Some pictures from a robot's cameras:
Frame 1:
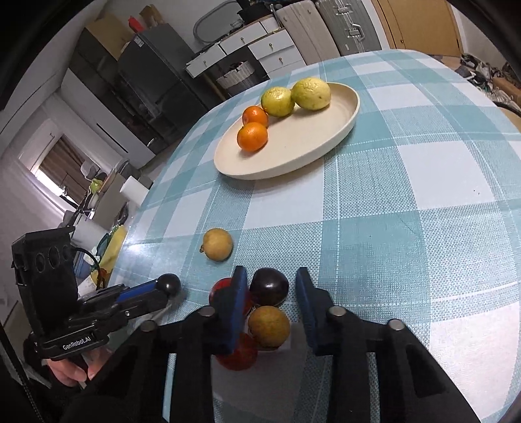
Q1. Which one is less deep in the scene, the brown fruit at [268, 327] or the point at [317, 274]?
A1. brown fruit at [268, 327]

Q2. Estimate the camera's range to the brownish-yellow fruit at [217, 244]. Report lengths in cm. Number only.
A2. 17.1

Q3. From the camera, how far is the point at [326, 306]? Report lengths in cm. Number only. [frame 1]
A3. 8.6

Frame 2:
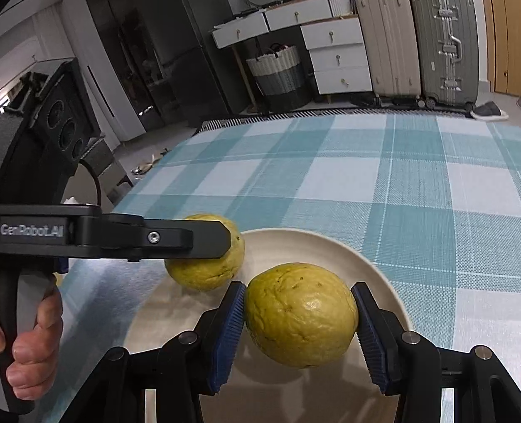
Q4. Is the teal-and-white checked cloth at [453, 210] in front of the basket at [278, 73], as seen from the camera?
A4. yes

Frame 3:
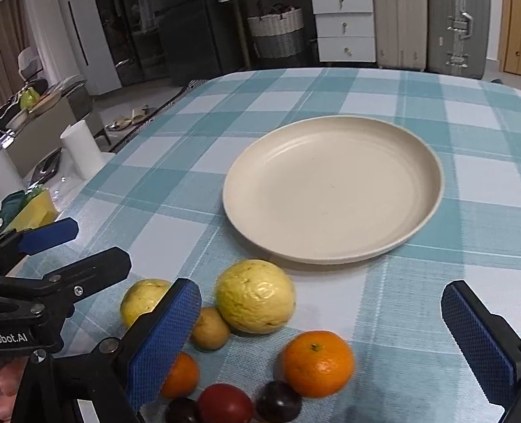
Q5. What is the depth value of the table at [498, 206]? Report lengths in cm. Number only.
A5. 21.0

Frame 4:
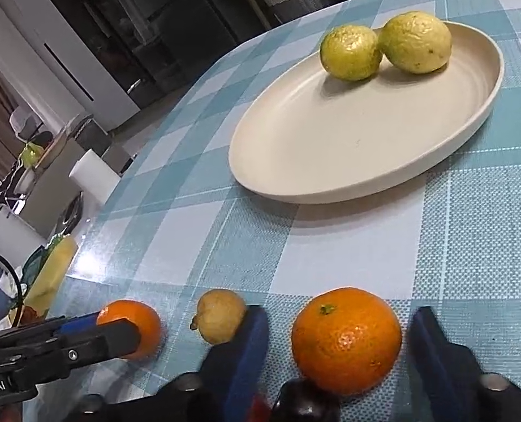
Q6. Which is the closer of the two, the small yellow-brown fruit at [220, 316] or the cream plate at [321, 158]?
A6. small yellow-brown fruit

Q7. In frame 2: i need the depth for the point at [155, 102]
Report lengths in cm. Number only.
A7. 270.7

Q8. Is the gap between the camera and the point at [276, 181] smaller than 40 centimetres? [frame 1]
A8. yes

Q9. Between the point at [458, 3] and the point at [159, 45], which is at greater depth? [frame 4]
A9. point at [159, 45]

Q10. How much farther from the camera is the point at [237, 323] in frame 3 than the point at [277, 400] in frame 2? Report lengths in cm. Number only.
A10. 5.7

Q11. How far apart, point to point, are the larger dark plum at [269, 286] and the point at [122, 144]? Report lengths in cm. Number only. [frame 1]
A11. 384.6

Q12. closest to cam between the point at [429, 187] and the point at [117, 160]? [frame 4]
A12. point at [429, 187]

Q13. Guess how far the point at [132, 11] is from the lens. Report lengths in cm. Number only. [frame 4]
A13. 232.9

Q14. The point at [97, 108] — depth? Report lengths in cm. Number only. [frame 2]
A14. 285.6

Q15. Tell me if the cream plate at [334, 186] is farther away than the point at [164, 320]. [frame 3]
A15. yes

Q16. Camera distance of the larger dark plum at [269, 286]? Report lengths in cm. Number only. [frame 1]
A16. 12.5

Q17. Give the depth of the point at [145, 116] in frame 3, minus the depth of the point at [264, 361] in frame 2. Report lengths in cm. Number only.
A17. 194.4

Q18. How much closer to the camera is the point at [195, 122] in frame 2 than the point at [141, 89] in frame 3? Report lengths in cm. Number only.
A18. 42.0

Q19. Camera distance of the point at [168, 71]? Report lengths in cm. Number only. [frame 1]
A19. 157.0

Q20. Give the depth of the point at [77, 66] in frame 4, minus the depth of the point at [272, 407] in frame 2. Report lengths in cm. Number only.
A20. 285.9

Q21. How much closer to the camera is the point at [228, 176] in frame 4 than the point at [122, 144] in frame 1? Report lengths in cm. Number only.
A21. 227.8

